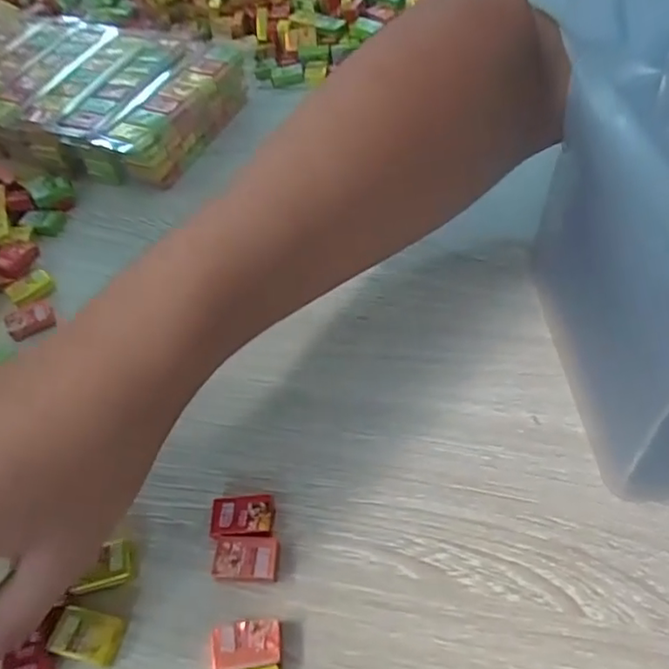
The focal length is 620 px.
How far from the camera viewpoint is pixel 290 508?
270 millimetres

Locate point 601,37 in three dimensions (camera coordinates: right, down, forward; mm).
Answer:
(106, -118, 245)

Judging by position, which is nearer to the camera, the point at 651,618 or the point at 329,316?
the point at 651,618

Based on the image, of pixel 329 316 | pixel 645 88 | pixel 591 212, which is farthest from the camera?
pixel 329 316

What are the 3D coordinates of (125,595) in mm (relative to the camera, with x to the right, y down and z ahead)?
(-87, 109, 256)

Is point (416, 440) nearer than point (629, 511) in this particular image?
No

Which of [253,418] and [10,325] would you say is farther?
[10,325]

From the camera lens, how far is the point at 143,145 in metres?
0.408

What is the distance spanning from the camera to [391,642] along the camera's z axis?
0.758 feet

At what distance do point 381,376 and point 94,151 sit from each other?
264mm

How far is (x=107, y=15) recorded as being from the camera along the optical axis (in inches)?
23.50

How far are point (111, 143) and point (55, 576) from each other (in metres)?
0.292

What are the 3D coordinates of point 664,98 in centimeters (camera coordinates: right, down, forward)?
(13.4, -9.6, 25.1)

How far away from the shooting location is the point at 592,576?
23.7 centimetres

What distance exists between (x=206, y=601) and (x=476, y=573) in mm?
110

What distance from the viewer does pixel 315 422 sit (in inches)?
11.70

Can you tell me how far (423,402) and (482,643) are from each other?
0.354ft

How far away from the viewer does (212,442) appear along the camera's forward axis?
29.7 cm

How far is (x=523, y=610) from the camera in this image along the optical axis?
23.2cm

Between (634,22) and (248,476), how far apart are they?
24.8cm

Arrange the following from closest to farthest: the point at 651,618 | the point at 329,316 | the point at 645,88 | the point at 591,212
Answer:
the point at 651,618 < the point at 645,88 < the point at 591,212 < the point at 329,316

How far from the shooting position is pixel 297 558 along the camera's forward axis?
256 millimetres

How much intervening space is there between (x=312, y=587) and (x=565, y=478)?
116mm
